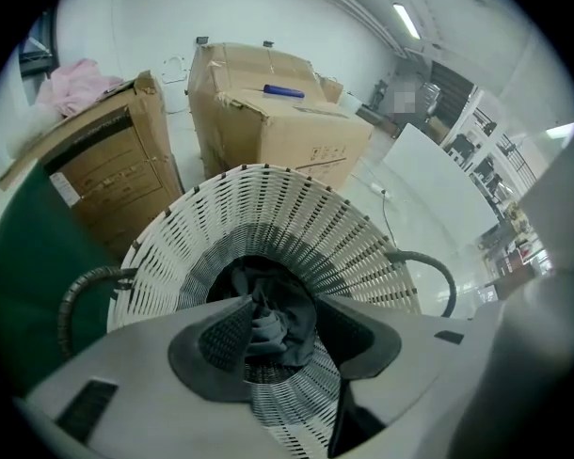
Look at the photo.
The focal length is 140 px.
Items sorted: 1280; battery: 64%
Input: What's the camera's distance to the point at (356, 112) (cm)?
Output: 310.0 centimetres.
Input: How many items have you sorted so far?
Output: I have sorted 1280 items so far.
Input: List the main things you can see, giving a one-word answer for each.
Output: Basket, cloth, boxes, gripper, table.
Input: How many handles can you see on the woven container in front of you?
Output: I can see two handles, one on each side.
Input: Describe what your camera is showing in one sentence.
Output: My gripper is held over a white woven basket with dark fabric inside, with cardboard boxes and a white surface around it in a bright room.
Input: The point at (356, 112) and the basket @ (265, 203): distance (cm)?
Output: 473.7 centimetres.
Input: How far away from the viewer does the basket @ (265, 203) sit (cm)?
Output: 28.7 centimetres.
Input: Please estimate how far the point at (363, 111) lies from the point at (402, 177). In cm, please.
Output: 345.0 centimetres.
